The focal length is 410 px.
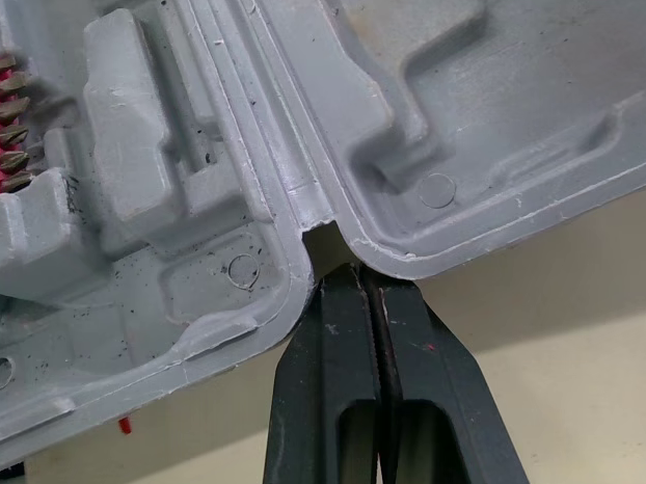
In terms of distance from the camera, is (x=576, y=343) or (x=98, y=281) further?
(x=98, y=281)

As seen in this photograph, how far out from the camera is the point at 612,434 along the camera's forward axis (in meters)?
0.083

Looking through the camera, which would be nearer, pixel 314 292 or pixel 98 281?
pixel 314 292

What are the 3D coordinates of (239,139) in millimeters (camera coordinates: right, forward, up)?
(-19, 90, 23)

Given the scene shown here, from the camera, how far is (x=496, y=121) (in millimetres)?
95

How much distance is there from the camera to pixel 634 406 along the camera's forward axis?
8.3cm

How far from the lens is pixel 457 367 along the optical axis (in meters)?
0.063

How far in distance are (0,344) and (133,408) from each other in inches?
2.39

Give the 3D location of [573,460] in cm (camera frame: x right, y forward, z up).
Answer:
(5.2, 8.3, -4.5)

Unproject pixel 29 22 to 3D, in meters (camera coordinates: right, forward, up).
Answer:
(-0.095, 0.131, 0.071)

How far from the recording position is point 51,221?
10.2 centimetres

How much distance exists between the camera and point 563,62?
0.093 meters

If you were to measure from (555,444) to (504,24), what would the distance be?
0.097m

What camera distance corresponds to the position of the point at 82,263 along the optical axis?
0.104 m

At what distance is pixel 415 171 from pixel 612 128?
0.039 metres

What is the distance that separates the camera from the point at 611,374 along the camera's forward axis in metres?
0.085

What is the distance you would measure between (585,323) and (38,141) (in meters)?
0.151

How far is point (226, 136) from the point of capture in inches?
3.58

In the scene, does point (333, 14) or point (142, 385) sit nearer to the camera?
point (142, 385)

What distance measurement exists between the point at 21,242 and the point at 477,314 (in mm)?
111
